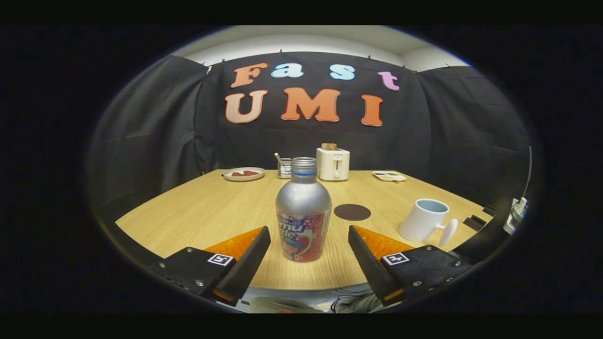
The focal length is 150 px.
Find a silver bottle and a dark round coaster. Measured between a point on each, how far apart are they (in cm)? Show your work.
Silver bottle: pixel (303, 212), depth ≈ 16.0 cm
Dark round coaster: pixel (352, 212), depth ≈ 34.9 cm
Difference in the image plane ≈ 12.9 cm
Depth difference = 34.9 - 16.0 = 18.9 cm
Straight-line distance = √(difference in the image plane² + depth difference²) = √(12.9² + 18.9²) = 22.9 cm
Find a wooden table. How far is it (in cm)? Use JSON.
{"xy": [198, 212], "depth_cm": 33.1}
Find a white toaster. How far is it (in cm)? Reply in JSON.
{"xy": [333, 163], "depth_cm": 61.0}
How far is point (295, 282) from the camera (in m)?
0.160
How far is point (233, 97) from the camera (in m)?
0.722
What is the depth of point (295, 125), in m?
0.770
